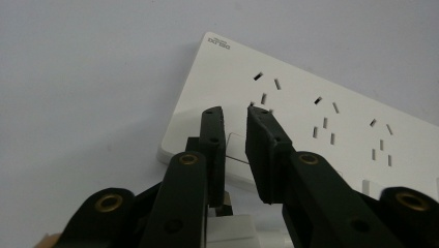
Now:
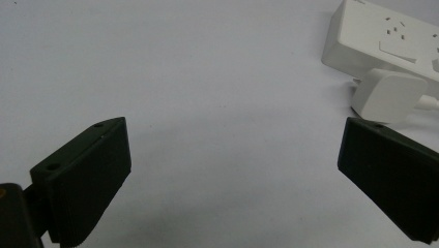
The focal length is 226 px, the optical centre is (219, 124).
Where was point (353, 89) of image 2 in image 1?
hidden
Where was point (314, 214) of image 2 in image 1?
out of view
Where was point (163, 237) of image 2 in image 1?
out of view
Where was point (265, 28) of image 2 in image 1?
[70, 99]
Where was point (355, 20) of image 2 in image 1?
[203, 88]
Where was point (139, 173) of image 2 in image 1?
out of view
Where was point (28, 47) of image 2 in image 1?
out of view
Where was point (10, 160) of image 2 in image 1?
out of view
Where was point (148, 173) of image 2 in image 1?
out of view
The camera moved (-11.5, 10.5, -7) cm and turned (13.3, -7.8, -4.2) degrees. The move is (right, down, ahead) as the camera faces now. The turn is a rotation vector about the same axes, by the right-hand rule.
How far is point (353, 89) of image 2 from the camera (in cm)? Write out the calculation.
Same point in image 1: hidden, so can't triangulate
Depth ≈ 18.9 cm
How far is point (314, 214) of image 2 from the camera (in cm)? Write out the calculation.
Same point in image 1: out of view, so can't triangulate
Depth ≈ 12.9 cm
